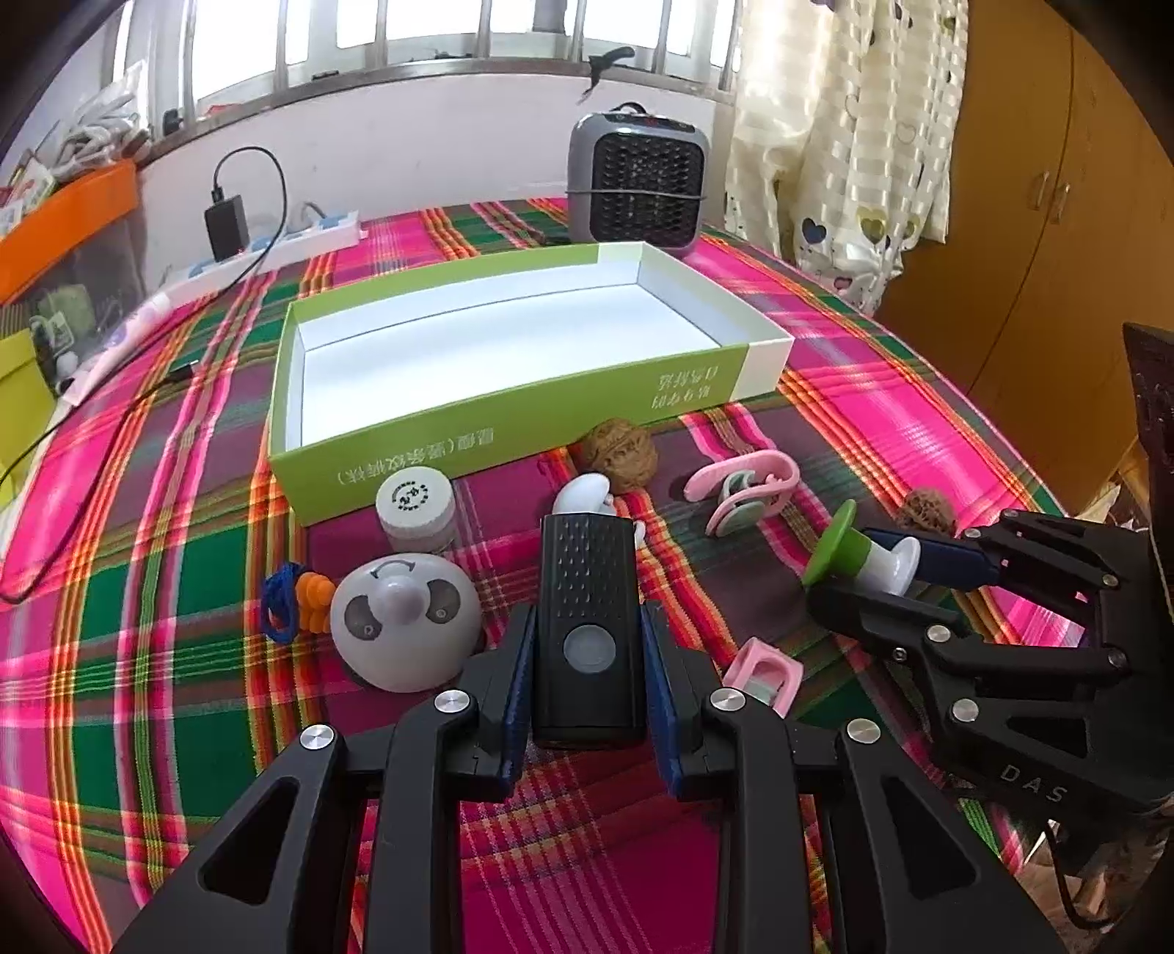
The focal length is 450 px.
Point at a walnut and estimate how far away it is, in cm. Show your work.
Position in the image: (614, 456)
Opposite edges: (588, 433), (651, 475)
Apparent size = sqrt((651 - 588)^2 + (475 - 433)^2) = 76 px
True size: about 2.8 cm
Distance from the camera = focal length * true size / apparent size = 450 * 2.8 / 76 = 16.6 cm
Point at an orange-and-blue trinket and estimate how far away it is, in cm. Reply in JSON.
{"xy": [296, 601], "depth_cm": 11.1}
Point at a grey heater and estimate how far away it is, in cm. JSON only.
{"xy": [636, 183], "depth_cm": 29.3}
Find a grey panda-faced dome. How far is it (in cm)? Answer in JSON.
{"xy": [403, 621], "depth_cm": 11.2}
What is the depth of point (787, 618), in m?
0.143
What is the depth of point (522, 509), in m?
0.165
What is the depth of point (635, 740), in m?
0.099
